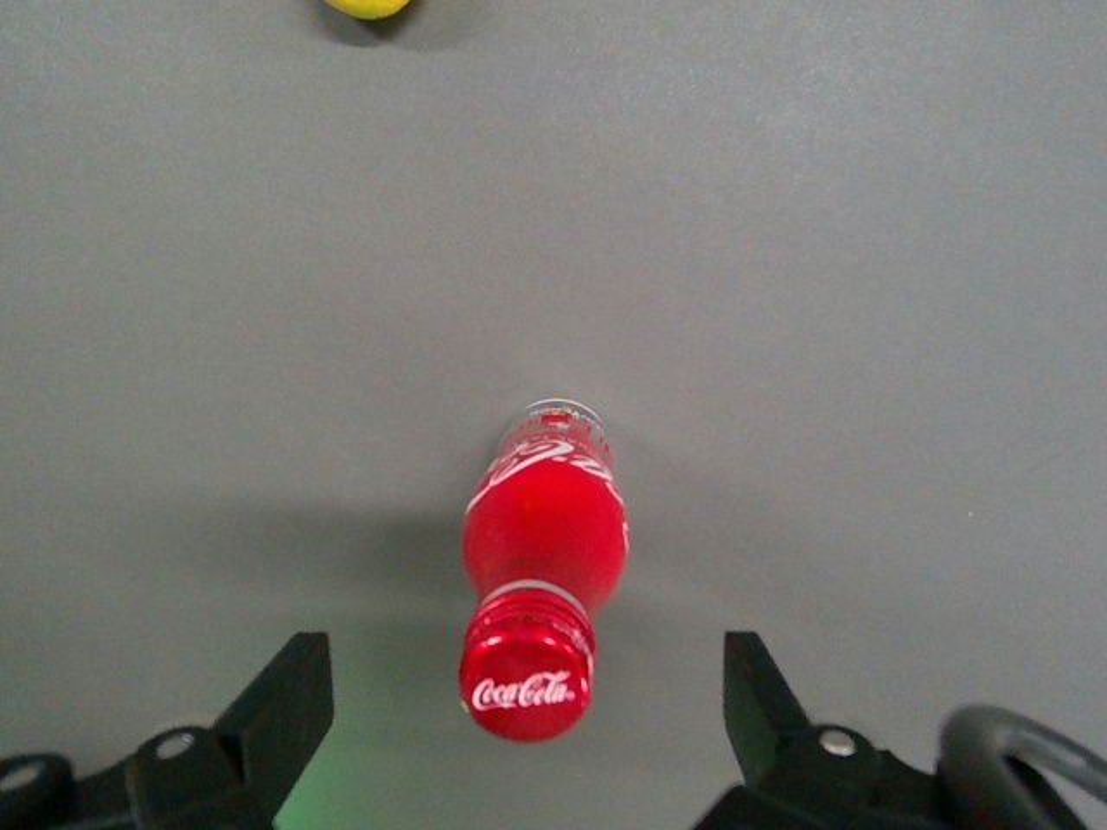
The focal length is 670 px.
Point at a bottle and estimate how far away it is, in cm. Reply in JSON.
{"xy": [543, 536], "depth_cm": 18.9}
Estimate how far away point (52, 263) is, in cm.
29.5
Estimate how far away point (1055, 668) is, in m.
0.336
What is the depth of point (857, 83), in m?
0.282
